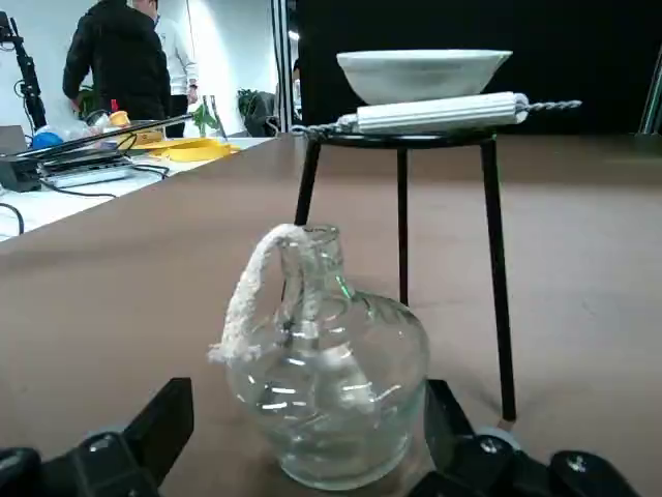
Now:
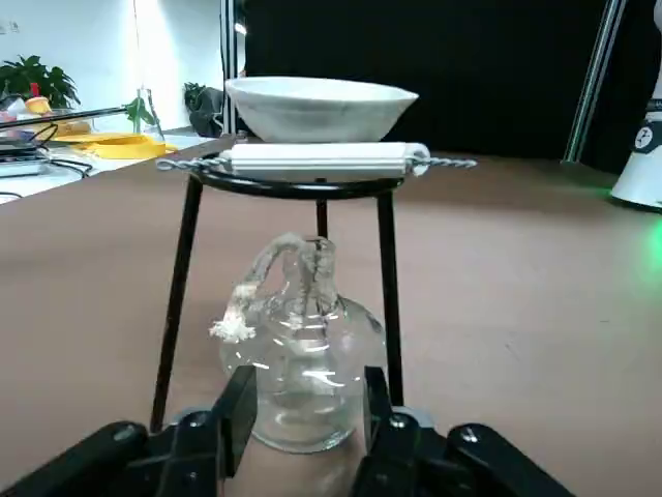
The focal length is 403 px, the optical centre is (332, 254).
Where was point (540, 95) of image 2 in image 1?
[610, 65]
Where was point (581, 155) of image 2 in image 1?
[658, 127]
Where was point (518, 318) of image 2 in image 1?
[600, 283]
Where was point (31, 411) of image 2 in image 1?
[161, 360]
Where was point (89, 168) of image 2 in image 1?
[166, 170]
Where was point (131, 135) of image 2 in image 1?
[199, 139]
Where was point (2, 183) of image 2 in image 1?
[98, 187]
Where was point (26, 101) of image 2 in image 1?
[109, 116]
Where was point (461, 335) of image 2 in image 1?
[541, 299]
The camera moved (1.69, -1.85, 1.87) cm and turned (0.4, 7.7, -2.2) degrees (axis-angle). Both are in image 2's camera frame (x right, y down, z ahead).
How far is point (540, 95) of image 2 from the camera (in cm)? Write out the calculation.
Match in image 1: (610, 65)
Lens distortion: small
Without the rotation = (610, 65) rotated by (-0.4, -7.7, 2.2) degrees = (542, 92)
Parallax in y = 92 − 95 = -3 px, too small to triangulate
Estimated depth ≈ 126.6 cm
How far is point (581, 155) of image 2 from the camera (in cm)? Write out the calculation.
Match in image 1: (658, 127)
Lens distortion: small
Without the rotation = (658, 127) rotated by (-0.4, -7.7, 2.2) degrees = (580, 152)
Parallax in y = 152 − 155 = -3 px, too small to triangulate
Estimated depth ≈ 132.9 cm
